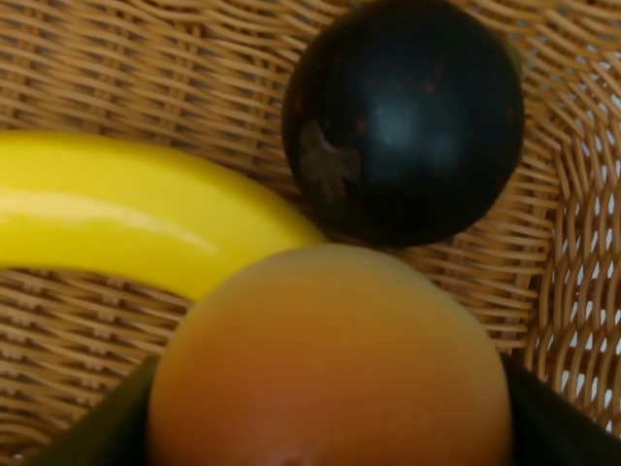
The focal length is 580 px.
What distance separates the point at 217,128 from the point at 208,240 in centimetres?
5.3

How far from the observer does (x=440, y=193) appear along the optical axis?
146 mm

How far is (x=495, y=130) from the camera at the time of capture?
5.64 inches

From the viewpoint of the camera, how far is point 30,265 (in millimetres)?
152

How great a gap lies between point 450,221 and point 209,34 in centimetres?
9.7

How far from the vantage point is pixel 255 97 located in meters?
0.189

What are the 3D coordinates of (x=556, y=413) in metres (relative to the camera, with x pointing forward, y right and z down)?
(0.102, 0.043, 0.030)

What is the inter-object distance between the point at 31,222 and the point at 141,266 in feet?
0.091

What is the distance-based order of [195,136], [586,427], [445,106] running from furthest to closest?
[195,136]
[445,106]
[586,427]

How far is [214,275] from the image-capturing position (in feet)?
0.493

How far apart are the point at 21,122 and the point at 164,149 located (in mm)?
54

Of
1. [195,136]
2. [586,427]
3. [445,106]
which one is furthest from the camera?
[195,136]

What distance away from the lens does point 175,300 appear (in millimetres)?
181

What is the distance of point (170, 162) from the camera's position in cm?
15.2

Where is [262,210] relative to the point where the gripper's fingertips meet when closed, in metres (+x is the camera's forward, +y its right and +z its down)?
(0.035, -0.017, -0.038)

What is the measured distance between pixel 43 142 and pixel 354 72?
80 mm

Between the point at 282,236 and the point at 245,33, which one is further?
the point at 245,33

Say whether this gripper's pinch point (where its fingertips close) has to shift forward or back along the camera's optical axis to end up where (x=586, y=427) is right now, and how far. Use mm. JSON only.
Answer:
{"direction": "back", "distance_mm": 24}

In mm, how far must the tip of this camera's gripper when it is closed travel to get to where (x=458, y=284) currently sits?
91

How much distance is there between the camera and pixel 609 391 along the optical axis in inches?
7.07

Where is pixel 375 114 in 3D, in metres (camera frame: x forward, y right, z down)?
(0.142, 0.016, -0.030)

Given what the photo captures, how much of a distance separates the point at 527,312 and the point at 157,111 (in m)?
0.139

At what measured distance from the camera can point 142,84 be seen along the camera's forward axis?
18.4 cm

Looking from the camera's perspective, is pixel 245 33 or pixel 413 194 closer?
pixel 413 194

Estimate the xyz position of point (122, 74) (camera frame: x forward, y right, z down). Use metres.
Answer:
(0.182, -0.057, -0.050)

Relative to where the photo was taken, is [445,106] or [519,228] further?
[519,228]

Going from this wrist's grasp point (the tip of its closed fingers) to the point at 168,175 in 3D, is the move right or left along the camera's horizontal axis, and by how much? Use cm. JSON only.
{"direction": "left", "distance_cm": 4.0}
